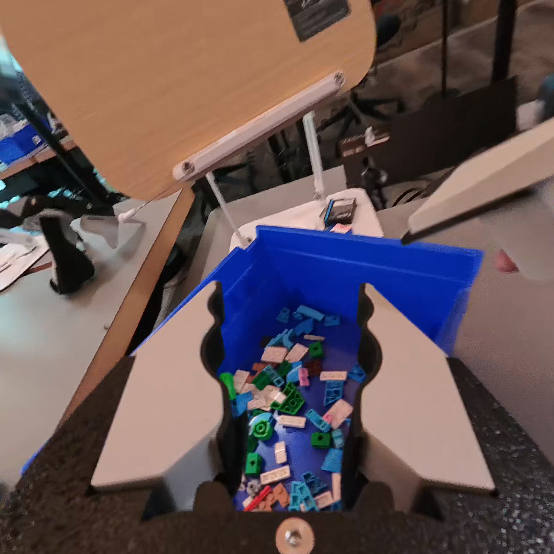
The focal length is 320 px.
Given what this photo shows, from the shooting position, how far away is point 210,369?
0.09 meters

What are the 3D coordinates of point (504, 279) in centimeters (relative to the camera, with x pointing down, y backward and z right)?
(0.5, -30.4, 22.3)

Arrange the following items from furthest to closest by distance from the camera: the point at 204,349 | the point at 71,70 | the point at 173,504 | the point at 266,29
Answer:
the point at 266,29, the point at 71,70, the point at 204,349, the point at 173,504

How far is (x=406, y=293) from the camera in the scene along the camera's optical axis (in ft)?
0.87

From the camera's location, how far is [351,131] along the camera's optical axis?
2.39 m

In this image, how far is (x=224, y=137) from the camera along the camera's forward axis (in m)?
0.35

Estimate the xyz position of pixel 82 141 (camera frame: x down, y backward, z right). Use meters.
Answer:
(-0.124, -0.331, -0.183)

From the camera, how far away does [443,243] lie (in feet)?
1.22

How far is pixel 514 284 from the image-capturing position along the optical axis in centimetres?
29.6

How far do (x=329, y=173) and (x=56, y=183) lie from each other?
1.99 m

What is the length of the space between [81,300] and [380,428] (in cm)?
45.9

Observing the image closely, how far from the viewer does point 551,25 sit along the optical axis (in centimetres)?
256.6

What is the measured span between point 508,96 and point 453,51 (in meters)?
3.19

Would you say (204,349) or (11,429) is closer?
(204,349)

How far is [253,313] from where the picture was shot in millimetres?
347

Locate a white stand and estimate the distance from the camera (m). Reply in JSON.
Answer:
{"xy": [157, 60], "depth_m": 0.337}

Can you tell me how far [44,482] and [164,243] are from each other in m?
0.47

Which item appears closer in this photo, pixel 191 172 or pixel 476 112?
pixel 191 172

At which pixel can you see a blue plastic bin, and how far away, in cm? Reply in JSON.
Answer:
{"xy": [364, 266], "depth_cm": 27.7}
